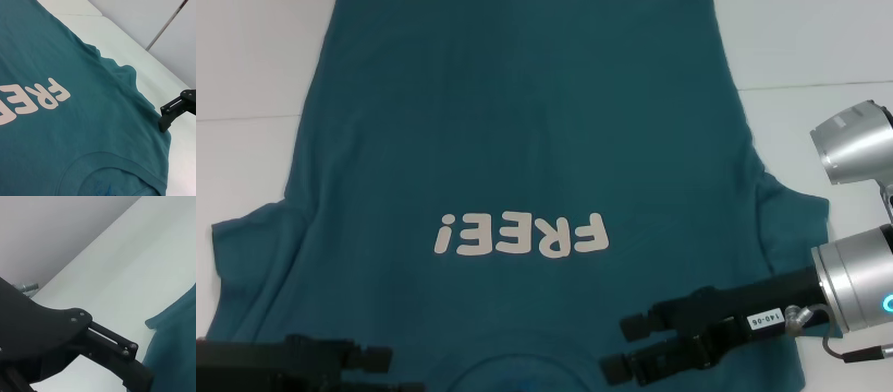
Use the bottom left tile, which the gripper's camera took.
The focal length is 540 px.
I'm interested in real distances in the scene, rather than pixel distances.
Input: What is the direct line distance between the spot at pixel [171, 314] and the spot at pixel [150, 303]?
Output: 59 millimeters.
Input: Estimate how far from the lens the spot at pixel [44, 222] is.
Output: 839 millimeters.
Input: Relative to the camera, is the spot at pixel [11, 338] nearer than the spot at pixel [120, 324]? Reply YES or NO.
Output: YES.
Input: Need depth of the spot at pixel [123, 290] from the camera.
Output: 628 millimeters.
